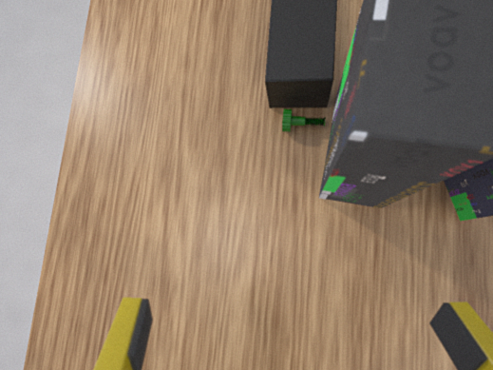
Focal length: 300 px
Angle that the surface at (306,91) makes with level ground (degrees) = 90
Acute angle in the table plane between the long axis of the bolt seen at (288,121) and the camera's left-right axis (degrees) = 6
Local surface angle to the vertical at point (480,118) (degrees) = 90
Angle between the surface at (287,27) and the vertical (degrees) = 90
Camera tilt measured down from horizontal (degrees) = 76
